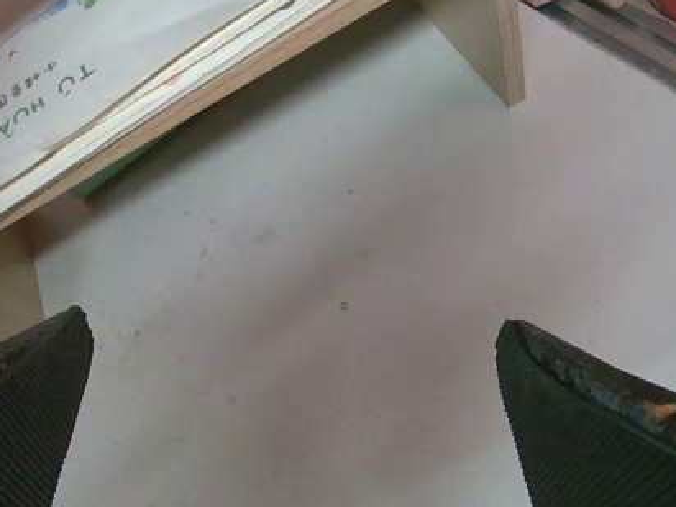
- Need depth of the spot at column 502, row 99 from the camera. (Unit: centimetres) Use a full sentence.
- The spot at column 502, row 99 is at a depth of 37.8 cm.
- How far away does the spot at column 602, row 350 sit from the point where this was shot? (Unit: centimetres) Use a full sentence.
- In camera coordinates, the spot at column 602, row 350 has a depth of 30.3 cm.
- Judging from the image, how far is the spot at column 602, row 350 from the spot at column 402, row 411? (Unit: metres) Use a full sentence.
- distance from the spot at column 602, row 350 to the spot at column 402, row 411 is roughly 0.096 m
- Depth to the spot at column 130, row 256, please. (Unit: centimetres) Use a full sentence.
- The spot at column 130, row 256 has a depth from the camera of 40.8 cm.
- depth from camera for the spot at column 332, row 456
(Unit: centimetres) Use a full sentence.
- The spot at column 332, row 456 appears at a camera distance of 31.4 cm.
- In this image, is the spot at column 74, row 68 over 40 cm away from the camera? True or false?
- false
